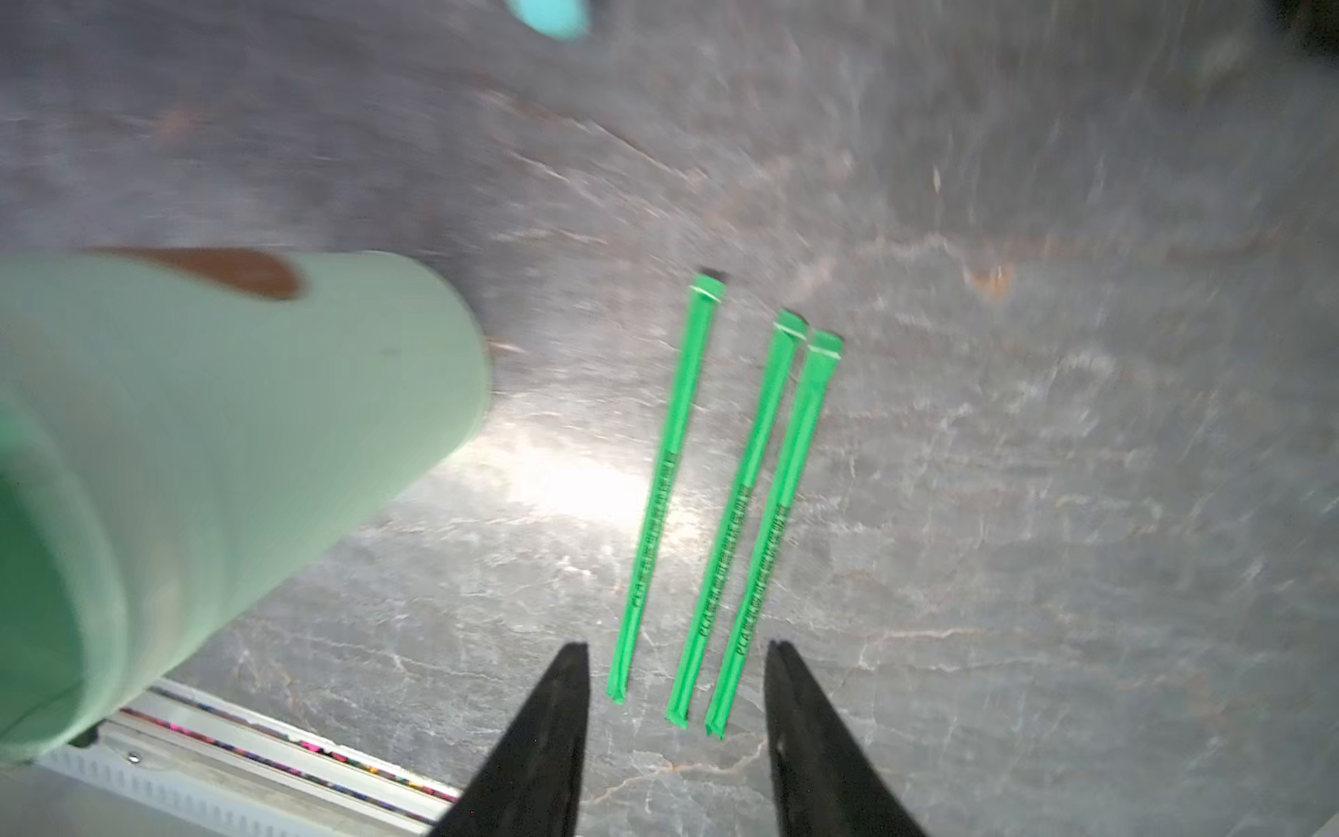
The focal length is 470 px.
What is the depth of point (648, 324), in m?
0.22
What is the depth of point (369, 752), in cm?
32.4
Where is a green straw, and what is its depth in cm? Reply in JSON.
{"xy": [708, 291], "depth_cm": 21.3}
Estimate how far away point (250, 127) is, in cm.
21.8
